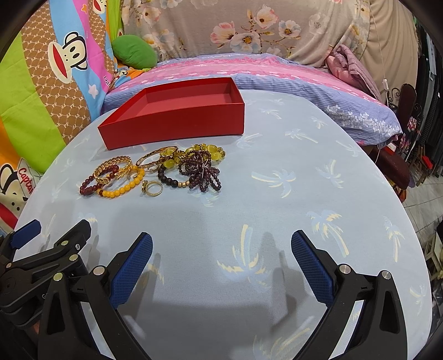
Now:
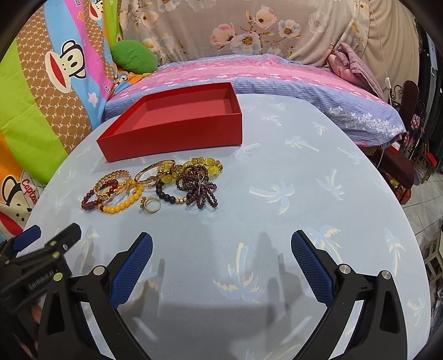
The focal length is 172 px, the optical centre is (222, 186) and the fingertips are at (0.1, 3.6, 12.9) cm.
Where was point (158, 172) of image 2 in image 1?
[160, 157]
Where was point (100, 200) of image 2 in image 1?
[100, 184]
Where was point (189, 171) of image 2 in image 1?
[192, 156]
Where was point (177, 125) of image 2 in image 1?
[181, 112]
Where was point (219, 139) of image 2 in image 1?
[221, 128]
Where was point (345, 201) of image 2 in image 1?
[345, 189]
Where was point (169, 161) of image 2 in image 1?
[171, 147]
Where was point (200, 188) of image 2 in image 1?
[203, 171]
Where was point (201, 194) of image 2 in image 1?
[204, 177]
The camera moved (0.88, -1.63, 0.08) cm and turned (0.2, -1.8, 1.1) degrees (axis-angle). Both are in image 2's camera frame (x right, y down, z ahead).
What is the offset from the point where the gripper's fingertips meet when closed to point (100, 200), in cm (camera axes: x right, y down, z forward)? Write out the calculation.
In image 1: (100, 184)
Lens distortion: too large to triangulate
Depth by eye ≈ 18.6 cm
Right of the camera ≈ -16.1 cm
Down from the camera ≈ 1.9 cm
Offset = (right, down, depth) - fingertips = (-16.1, 1.9, 18.6) - (0.1, 3.6, 12.9) = (-16.2, -1.7, 5.7) cm
If I closed now, would that point be between the fingertips? no
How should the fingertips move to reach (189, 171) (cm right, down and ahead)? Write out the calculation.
In image 1: (192, 156)
Lens distortion: small
Without the rotation = (192, 156) rotated by (-0.2, 1.8, -1.1) degrees = (197, 157)
Shift in y = 157 - 171 = -14 px
Pixels from centre = 157 - 186 = -29 px
Depth = (focal length × move down - pixels from centre × move ahead) / shift = (172 × (-1.63) - (-29) × 0.08) / (-14) = (-280.36 - (-2.32)) / (-14) = -278.04 / (-14) = 19.9 cm
Right of the camera = (x - centre x) × depth / focal length = (189 - 222) × 19.9 / 172 = -3.8 cm
Down from the camera = (y - centre y) × depth / focal length = (171 - 186) × 19.9 / 172 = -1.7 cm
Offset = (right, down, depth) - fingertips = (-3.8, -1.7, 19.9) - (0.1, 3.6, 12.9) = (-3.9, -5.3, 7.0) cm
If I closed now, would that point be between the fingertips? no
